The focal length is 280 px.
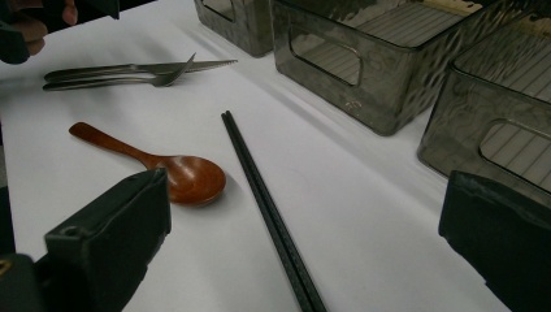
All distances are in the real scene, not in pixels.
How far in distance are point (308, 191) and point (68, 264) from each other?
0.161 meters

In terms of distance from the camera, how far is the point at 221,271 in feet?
0.558

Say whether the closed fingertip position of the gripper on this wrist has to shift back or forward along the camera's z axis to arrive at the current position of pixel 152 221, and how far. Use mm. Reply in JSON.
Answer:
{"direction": "back", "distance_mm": 38}

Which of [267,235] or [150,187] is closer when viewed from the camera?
[150,187]

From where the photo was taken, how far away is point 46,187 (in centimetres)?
23.0

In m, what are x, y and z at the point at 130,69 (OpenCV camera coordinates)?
(-0.172, -0.103, 0.334)

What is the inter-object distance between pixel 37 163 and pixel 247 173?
194 mm

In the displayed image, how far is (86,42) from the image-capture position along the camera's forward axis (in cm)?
40.3

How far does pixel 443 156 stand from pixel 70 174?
11.42 inches

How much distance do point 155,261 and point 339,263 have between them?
115 millimetres

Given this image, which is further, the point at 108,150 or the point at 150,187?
the point at 108,150

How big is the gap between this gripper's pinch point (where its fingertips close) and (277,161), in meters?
0.110

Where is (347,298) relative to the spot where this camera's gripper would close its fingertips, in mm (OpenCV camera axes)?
(30, 71, 40)

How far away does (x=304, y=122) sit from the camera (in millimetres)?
249

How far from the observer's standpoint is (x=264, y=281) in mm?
163

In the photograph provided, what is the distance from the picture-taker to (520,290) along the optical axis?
6.5 cm

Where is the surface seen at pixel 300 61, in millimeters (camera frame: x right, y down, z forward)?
(24, -87, 262)

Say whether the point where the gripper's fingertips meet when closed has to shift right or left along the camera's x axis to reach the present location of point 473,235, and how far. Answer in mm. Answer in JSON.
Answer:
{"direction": "right", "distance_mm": 44}

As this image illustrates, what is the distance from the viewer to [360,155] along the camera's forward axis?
218mm

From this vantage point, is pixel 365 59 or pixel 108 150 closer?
pixel 365 59

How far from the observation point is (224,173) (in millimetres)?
202

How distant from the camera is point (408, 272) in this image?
158 mm

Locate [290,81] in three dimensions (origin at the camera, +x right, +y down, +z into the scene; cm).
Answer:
(1.6, -7.7, 29.2)

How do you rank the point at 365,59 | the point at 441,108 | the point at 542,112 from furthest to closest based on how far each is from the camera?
the point at 365,59 → the point at 441,108 → the point at 542,112

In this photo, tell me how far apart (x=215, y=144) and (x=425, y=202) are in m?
0.166

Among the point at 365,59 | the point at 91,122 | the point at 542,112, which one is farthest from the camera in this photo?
the point at 91,122

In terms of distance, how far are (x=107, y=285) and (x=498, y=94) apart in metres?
0.181
